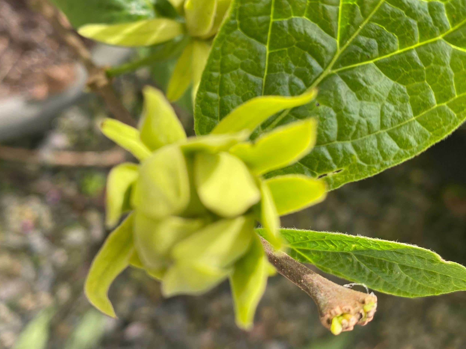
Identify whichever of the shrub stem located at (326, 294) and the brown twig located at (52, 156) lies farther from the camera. brown twig
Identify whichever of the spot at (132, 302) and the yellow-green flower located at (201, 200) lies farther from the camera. spot at (132, 302)
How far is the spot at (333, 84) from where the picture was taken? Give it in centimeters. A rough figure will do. 14
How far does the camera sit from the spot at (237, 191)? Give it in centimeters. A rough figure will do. 11
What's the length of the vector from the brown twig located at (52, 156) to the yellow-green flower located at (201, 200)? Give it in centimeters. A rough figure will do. 29
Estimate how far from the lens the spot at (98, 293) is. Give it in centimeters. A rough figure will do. 13
